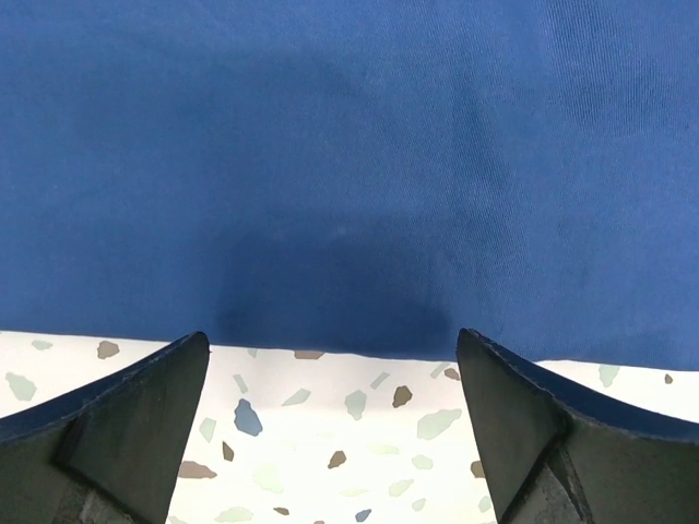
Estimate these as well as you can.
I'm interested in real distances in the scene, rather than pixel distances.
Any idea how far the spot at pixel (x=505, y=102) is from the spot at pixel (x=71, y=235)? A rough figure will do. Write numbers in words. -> Seventeen centimetres
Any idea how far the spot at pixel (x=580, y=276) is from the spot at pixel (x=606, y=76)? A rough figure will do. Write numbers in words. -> Seven centimetres
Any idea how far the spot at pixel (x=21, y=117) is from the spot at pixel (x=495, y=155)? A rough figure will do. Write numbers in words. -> Seventeen centimetres
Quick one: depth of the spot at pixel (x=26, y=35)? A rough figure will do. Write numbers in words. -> Fourteen centimetres
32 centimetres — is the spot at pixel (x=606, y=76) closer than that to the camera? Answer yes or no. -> Yes
